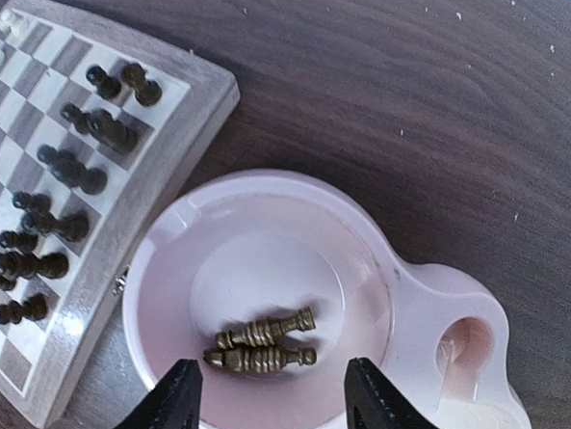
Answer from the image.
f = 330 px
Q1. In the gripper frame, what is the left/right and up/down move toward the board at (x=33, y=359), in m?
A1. left by 0.163 m and down by 0.078 m

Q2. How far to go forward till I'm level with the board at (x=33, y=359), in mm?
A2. 45 mm

